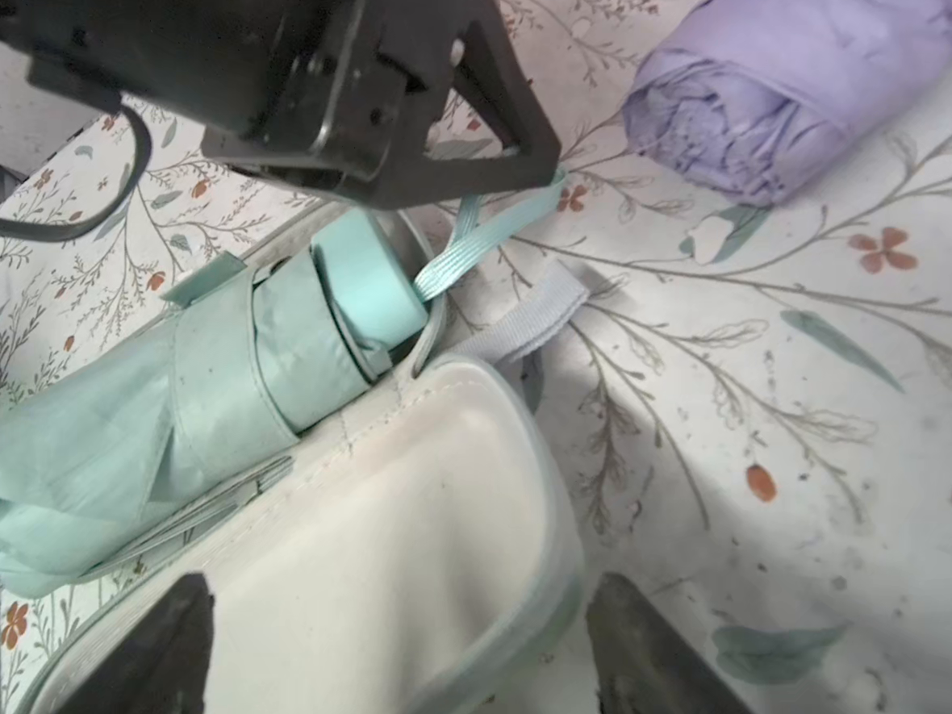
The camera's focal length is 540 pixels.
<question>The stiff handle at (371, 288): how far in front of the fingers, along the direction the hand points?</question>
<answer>0.084 m more.</answer>
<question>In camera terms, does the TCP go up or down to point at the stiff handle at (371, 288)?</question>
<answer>Move the hand up.</answer>
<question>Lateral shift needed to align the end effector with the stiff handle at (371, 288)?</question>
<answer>Probably 0.010 m left.</answer>
